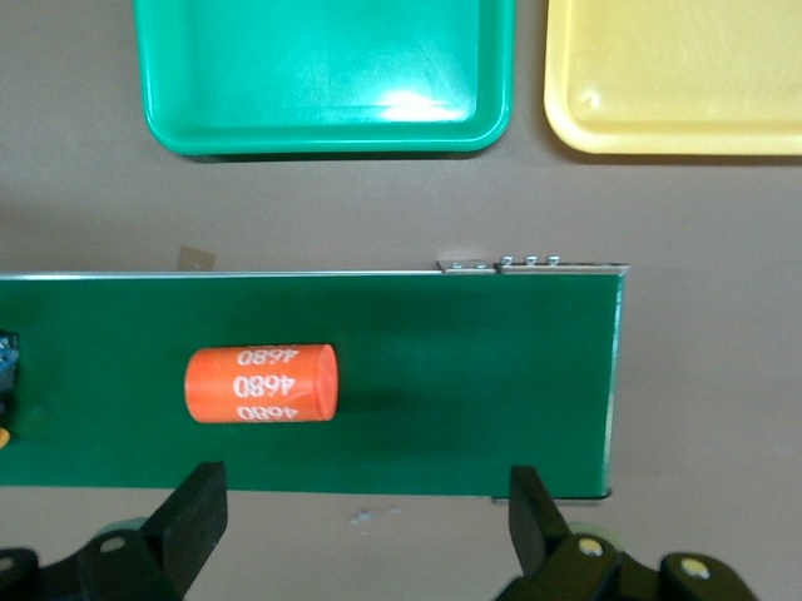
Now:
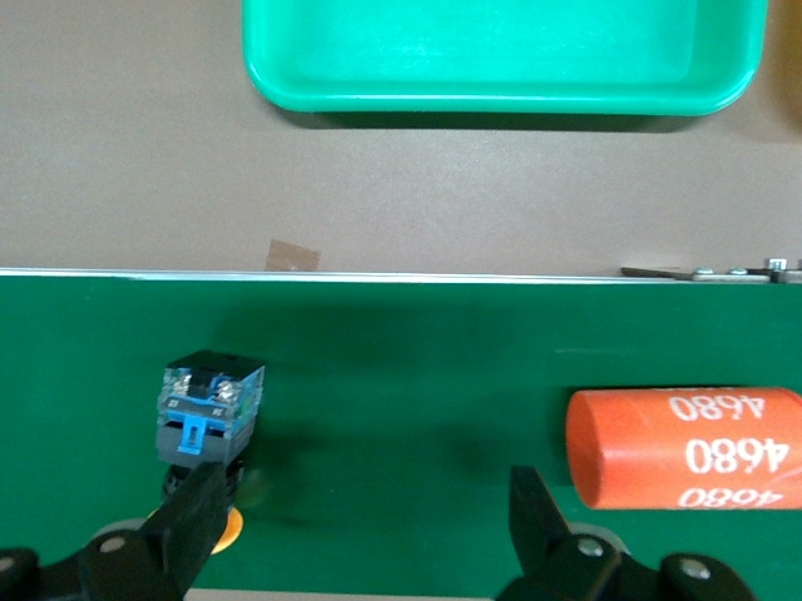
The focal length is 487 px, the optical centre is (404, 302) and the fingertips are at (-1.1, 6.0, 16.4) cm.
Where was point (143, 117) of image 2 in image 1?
[80, 156]
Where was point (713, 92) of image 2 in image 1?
[479, 133]
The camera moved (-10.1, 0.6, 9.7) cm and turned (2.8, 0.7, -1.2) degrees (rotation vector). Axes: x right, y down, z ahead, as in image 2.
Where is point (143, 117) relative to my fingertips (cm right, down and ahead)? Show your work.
Match in image 1: (80, 156)
Lens distortion: small
With the camera's turn undone = (80, 156) rotated by (-2.8, -0.7, 1.2) degrees = (79, 174)
Shift in x = 79 - 143 = -64 px
Pixels from centre = 79 - 404 = -325 px
Depth = (focal length * move right - pixels from centre * move ahead) / shift = (487 * (-10.1) - (-325) * 9.7) / (-64) = (-4918.7 - (-3152.5)) / (-64) = -1766.2 / (-64) = 27.6 cm
Right of the camera ≈ -14.9 cm
Down from the camera ≈ -10.7 cm
From the fingertips = (right, down, depth) - fingertips = (-14.9, -10.7, 27.6) - (-1.1, 6.0, 16.4) = (-13.8, -16.7, 11.2) cm
Between the fingers? no
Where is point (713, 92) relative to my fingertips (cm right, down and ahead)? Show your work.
Match in image 1: (479, 133)
Lens distortion: small
With the camera's turn undone = (479, 133) rotated by (-2.8, -0.7, 1.2) degrees = (475, 161)
Shift in x = 475 - 713 = -238 px
Pixels from centre = 475 - 404 = 71 px
Depth = (focal length * move right - pixels from centre * move ahead) / shift = (487 * (-10.1) - 71 * 9.7) / (-238) = (-4918.7 - 688.7) / (-238) = -5607.4 / (-238) = 23.6 cm
Right of the camera ≈ 15.2 cm
Down from the camera ≈ -10.4 cm
From the fingertips = (right, down, depth) - fingertips = (15.2, -10.4, 23.6) - (-1.1, 6.0, 16.4) = (16.3, -16.4, 7.2) cm
Between the fingers? no
